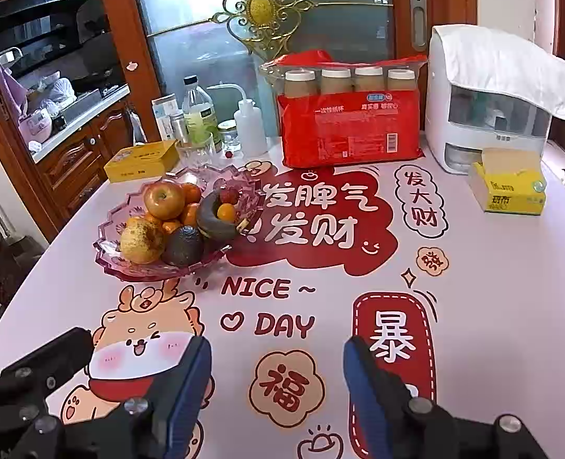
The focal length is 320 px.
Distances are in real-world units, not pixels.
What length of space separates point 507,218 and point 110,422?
0.610 meters

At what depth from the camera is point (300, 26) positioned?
24.87 inches

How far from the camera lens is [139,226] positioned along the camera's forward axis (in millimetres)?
438

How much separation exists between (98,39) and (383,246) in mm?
2459

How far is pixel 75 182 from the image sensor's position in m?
1.424

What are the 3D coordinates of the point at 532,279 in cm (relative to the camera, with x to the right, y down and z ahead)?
(37.5, 6.5, 36.6)

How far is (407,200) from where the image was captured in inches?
21.12

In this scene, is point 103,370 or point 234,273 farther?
point 234,273

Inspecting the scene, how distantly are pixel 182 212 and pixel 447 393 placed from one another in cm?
46.2

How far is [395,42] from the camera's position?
2.000ft

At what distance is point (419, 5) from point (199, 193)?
62.6 cm

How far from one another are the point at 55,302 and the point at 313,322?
44.3 centimetres

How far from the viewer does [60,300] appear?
448mm

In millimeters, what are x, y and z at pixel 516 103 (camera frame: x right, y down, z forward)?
(440, -252, 453)

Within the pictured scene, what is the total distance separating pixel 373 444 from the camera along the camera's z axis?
0.071m

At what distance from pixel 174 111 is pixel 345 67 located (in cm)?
43.7

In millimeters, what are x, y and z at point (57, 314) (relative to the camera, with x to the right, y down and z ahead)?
(-378, 134, 426)

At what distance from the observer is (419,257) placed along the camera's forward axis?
0.433 m

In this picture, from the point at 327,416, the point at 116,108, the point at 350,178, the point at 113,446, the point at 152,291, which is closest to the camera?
the point at 113,446

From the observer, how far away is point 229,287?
432 millimetres

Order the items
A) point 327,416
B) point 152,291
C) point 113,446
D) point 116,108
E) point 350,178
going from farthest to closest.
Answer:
1. point 116,108
2. point 350,178
3. point 152,291
4. point 327,416
5. point 113,446

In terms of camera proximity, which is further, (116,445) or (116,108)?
(116,108)

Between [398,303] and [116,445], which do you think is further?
[398,303]
